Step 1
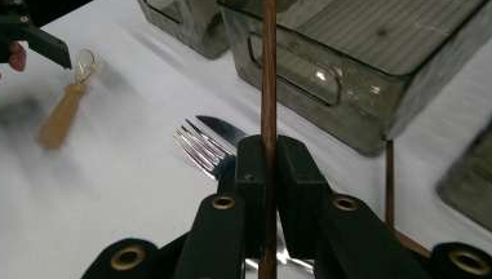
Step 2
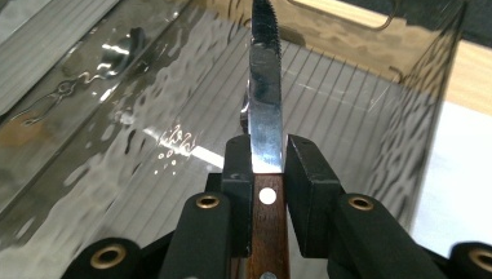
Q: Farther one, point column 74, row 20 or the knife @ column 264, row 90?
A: point column 74, row 20
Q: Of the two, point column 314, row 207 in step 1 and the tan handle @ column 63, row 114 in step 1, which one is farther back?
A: the tan handle @ column 63, row 114 in step 1
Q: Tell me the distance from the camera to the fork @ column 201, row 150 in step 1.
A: approximately 22.8 centimeters
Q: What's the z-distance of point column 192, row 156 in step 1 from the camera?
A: approximately 22.6 centimeters
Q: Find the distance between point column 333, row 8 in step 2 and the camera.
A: approximately 22.4 centimeters
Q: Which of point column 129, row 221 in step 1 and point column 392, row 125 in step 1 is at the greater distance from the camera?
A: point column 129, row 221 in step 1
